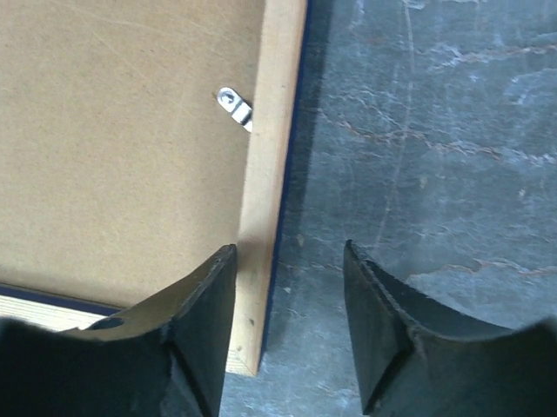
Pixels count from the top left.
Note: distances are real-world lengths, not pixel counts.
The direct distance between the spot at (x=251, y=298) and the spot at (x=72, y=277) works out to 8.9 cm.
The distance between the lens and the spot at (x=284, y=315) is 17.4 cm.
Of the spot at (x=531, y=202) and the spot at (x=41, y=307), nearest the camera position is the spot at (x=531, y=202).
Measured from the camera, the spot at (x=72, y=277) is 18.0 cm away.
